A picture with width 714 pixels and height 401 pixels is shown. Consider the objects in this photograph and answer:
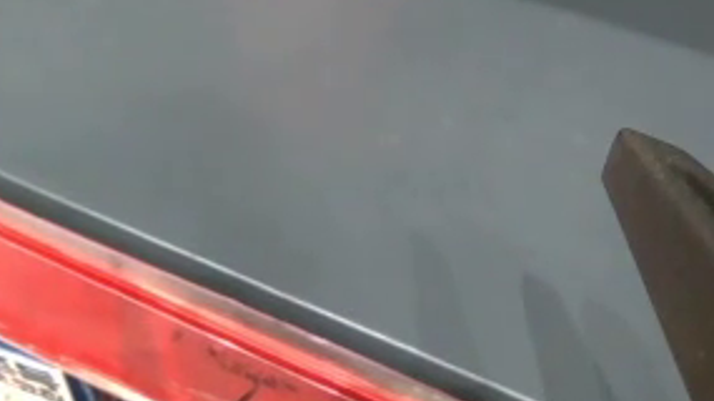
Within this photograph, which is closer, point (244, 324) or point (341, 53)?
point (244, 324)

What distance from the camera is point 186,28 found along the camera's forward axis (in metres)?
0.229

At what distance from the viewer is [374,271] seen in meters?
0.195

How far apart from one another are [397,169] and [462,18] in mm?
59

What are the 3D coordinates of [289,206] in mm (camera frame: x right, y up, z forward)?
(-17, -1, 202)

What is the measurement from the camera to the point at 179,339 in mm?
188

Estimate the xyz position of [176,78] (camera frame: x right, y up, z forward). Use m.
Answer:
(-0.050, 0.033, 0.219)

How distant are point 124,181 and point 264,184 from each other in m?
0.035

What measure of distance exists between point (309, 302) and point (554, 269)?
59 millimetres

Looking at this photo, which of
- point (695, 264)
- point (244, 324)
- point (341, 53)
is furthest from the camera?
point (341, 53)

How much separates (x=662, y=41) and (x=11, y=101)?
0.184 meters

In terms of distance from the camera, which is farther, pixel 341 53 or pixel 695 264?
pixel 341 53

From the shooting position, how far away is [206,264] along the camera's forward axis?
0.191 meters

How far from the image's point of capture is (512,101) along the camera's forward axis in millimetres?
229

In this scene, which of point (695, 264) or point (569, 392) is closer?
point (695, 264)

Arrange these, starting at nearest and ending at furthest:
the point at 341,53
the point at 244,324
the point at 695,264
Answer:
the point at 695,264 → the point at 244,324 → the point at 341,53

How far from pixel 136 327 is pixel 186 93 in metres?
0.065

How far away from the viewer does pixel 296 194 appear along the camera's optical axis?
204 mm

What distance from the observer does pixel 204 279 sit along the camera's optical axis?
190 millimetres

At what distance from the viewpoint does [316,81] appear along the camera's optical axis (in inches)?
8.83

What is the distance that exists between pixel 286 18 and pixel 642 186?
5.57 inches

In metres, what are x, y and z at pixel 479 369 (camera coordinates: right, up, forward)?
(0.026, -0.037, 0.186)

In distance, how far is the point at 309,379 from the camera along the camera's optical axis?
18.1 cm
